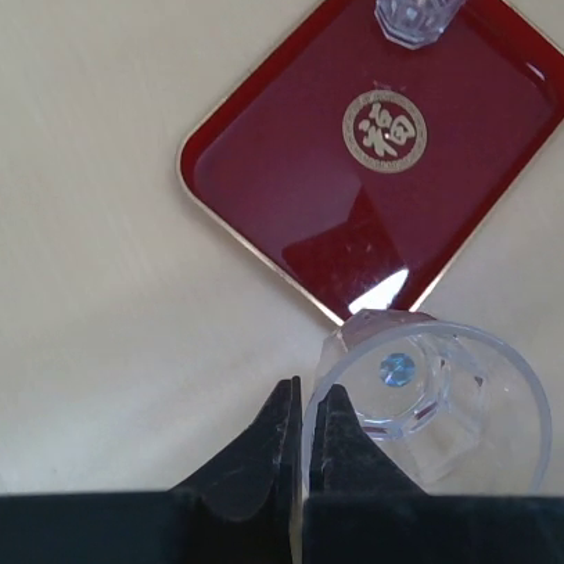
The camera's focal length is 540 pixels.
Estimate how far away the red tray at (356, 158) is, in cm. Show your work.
Real span ≈ 16.4 cm
Edges: (281, 44), (484, 216)
Span in pixels = √((484 - 281)² + (216 - 44)²) = 266 px
Distance from the camera = focal length × real span / span in pixels = 540 × 16.4 / 266 = 33.3 cm
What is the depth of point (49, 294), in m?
0.30
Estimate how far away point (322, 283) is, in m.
0.33
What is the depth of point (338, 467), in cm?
8.6
